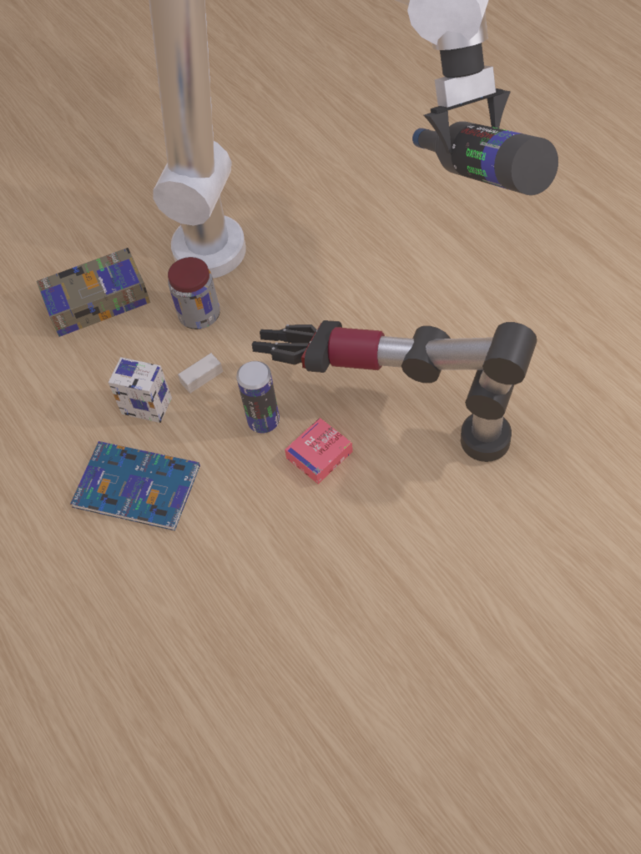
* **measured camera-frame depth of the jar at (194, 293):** 6 feet
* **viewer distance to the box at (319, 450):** 5 feet
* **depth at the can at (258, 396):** 5 feet
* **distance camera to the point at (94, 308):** 6 feet
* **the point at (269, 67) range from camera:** 7 feet
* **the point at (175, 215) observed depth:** 6 feet
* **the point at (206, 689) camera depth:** 5 feet
